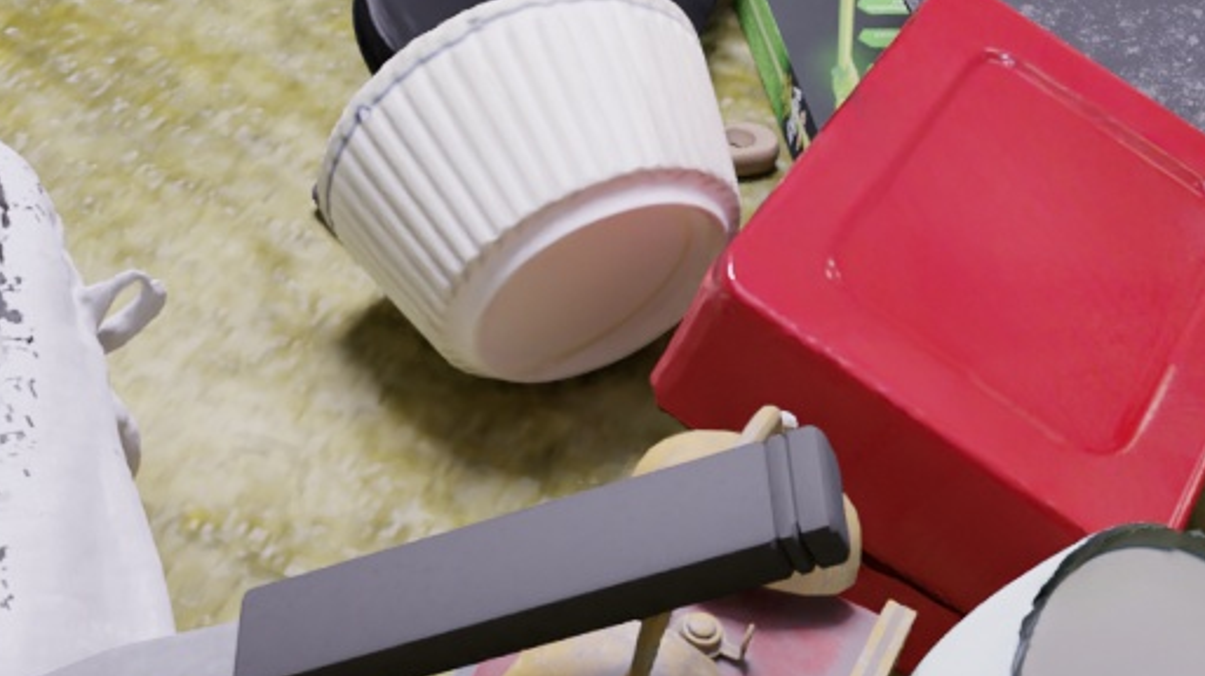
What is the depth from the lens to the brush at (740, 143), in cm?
67.0
